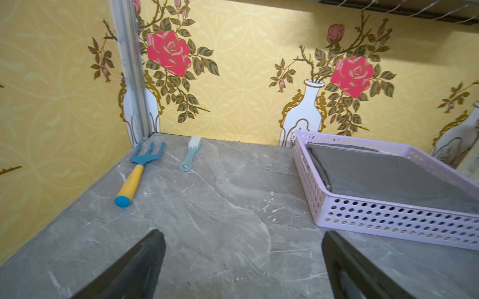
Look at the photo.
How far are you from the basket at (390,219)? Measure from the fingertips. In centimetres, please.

Around 32.0 cm.

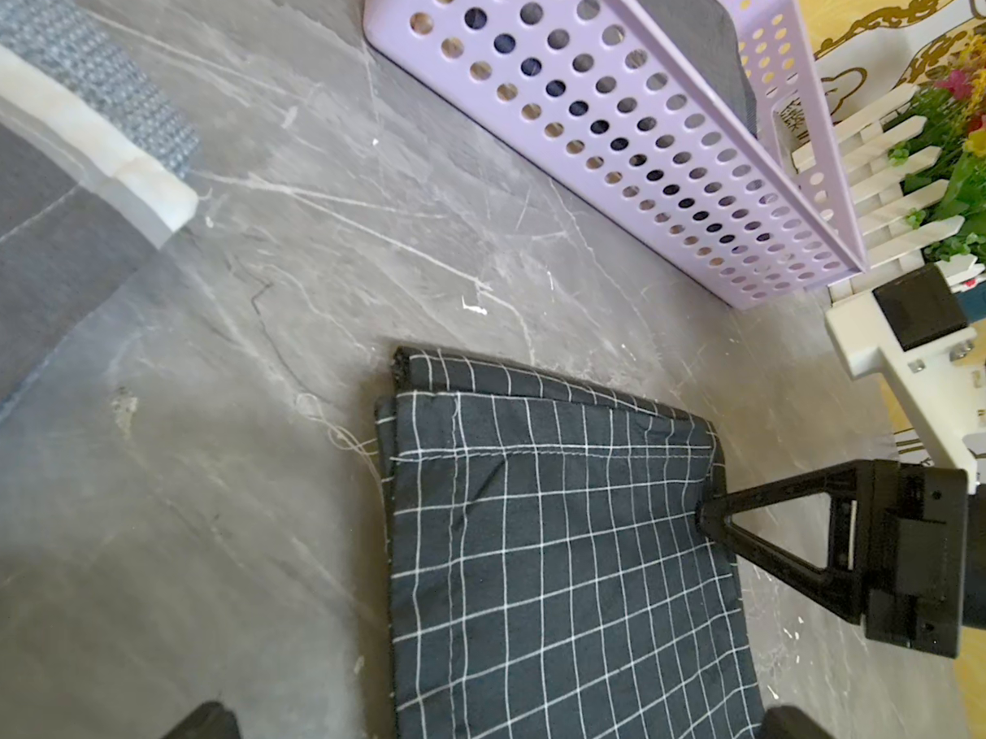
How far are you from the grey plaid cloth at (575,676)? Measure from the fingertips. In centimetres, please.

Around 11.7 cm.

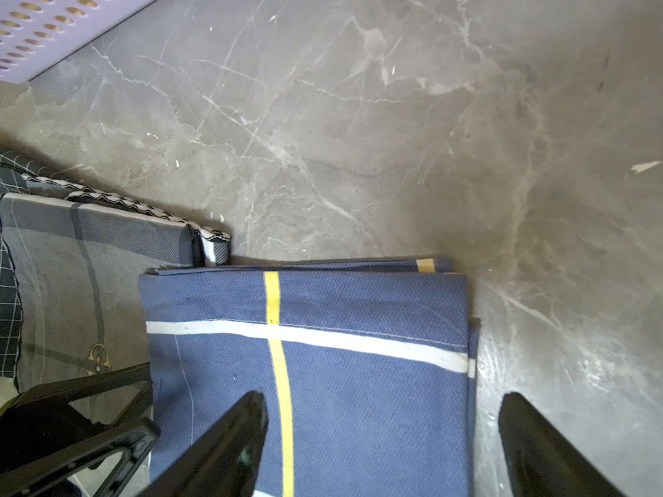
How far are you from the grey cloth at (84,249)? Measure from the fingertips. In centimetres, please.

Around 27.3 cm.

